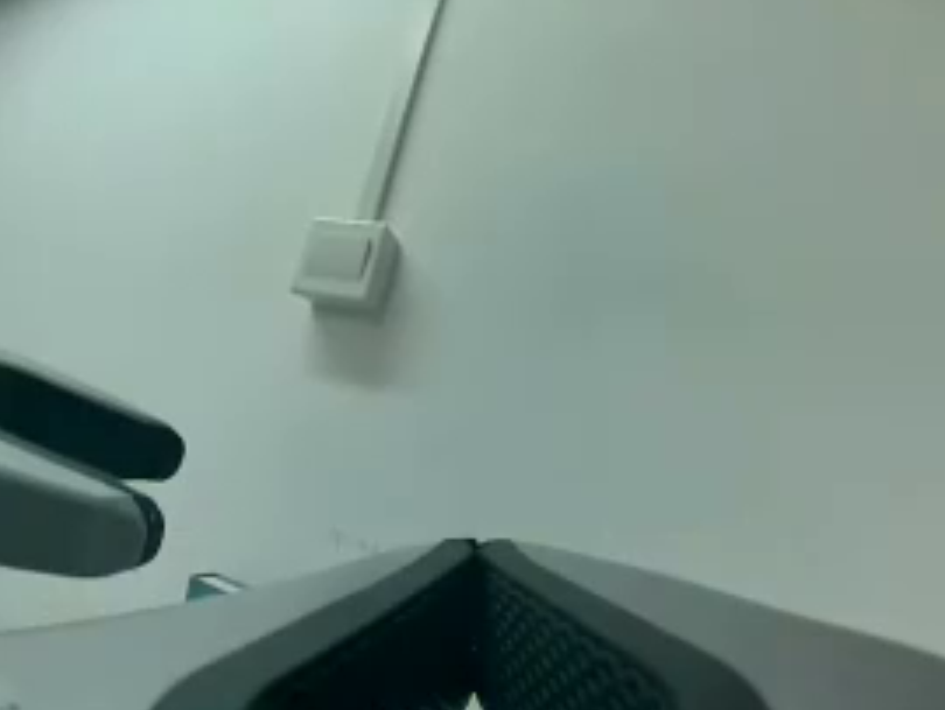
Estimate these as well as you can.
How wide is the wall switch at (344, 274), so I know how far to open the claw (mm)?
Approx. 94 millimetres.

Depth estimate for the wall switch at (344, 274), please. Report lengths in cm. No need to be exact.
Approx. 50 centimetres.

